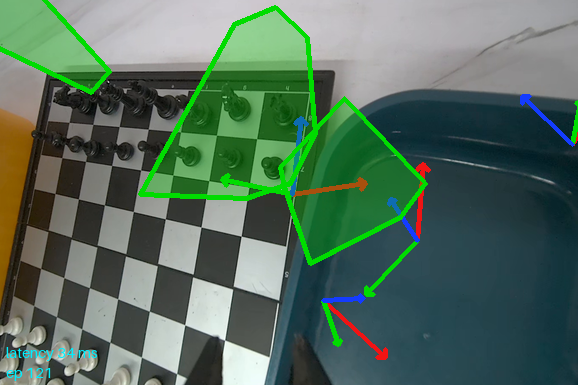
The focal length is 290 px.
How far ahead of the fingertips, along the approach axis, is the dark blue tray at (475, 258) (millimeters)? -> about 77mm
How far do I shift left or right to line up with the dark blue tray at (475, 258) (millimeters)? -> 140mm right
